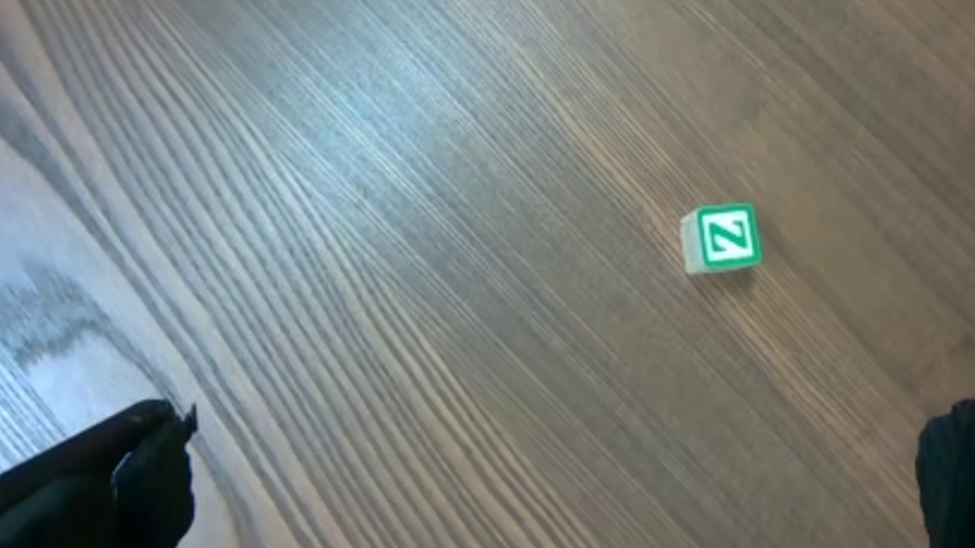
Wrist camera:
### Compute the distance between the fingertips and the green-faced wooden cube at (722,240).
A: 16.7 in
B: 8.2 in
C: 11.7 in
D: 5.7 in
C

